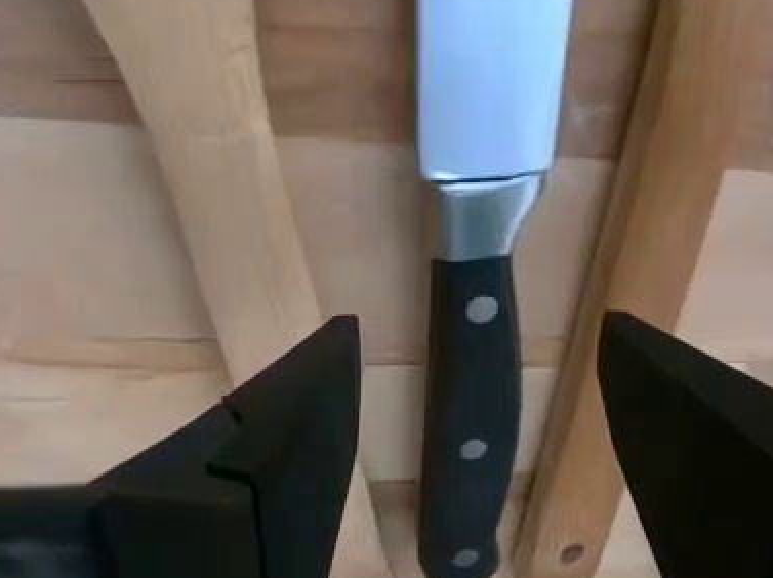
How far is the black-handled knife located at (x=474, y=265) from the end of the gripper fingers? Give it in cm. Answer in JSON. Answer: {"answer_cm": 2.5}
